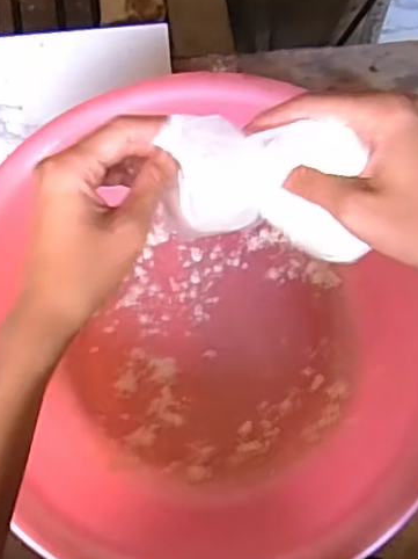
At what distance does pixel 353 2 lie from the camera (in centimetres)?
116.3

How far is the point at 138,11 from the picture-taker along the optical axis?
1144mm

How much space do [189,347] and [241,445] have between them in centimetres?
9.9

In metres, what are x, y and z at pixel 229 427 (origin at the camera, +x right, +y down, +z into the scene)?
(0.018, 0.132, 0.625)

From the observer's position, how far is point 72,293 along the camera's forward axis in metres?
0.364

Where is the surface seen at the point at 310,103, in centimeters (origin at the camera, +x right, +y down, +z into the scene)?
(5.3, -9.2, 35.9)

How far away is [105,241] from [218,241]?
1.007ft

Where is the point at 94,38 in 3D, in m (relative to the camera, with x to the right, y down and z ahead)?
(-0.124, -0.259, 0.723)

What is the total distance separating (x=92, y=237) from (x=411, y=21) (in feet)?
5.214

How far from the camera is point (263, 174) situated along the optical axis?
1.265ft

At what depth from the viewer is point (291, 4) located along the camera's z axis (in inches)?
45.16

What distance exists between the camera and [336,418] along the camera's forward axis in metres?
0.622

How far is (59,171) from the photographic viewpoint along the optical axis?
0.358 meters

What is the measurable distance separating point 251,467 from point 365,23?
0.899m

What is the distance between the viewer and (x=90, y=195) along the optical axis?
36.9cm

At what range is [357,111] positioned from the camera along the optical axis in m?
0.348

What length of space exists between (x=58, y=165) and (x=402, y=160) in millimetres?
176
